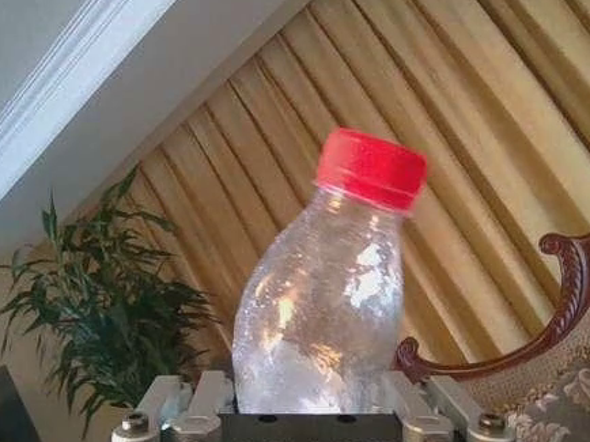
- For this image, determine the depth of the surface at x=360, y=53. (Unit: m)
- approx. 2.39 metres
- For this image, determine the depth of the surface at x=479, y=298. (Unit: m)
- approx. 2.23 metres
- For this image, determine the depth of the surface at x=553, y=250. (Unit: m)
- approx. 1.62 metres
